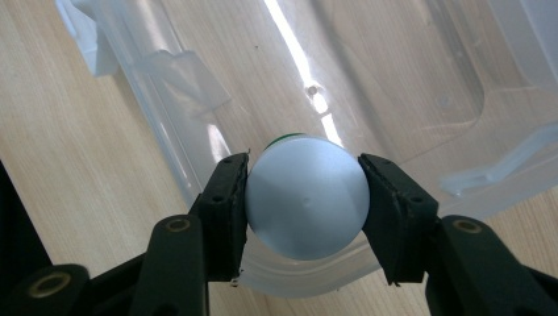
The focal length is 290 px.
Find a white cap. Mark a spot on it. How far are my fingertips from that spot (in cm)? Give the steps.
Where the fingertips would meet: at (301, 174), depth ≈ 11.2 cm
White cap: at (307, 187), depth ≈ 8.6 cm
Ahead = object depth - fingertip depth = 8.6 - 11.2 = -2.6 cm
Right of the fingertips ≈ 0.0 cm
Down from the fingertips ≈ 0.2 cm
Total distance = sqrt(ahead^2 + right^2 + down^2) = sqrt((-2.6)^2 + 0.0^2 + 0.2^2) = 2.6 cm
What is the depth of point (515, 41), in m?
0.200
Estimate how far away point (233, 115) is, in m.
0.200
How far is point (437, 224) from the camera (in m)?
0.069
